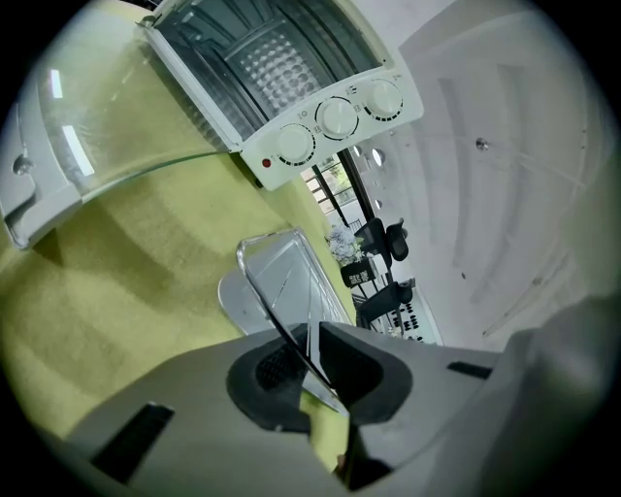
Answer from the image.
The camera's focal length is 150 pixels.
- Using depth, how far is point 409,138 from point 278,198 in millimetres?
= 4444
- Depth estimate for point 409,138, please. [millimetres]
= 2729
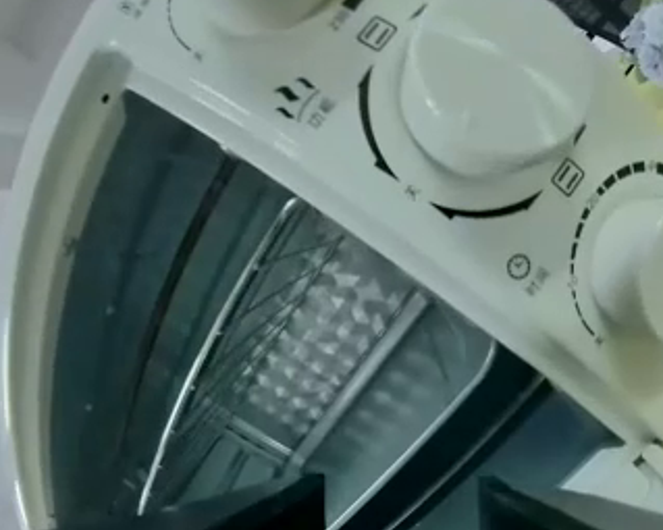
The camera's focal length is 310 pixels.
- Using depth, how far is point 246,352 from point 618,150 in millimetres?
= 376
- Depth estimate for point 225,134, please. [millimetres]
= 81
